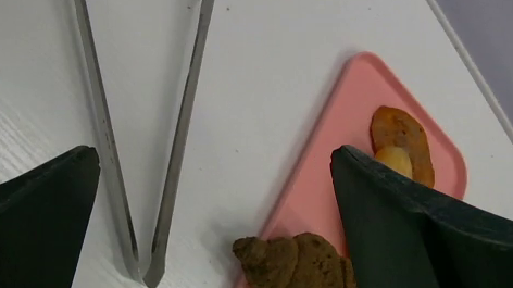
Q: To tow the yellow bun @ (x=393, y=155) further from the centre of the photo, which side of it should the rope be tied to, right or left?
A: right
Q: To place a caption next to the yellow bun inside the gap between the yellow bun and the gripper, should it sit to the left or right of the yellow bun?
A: left
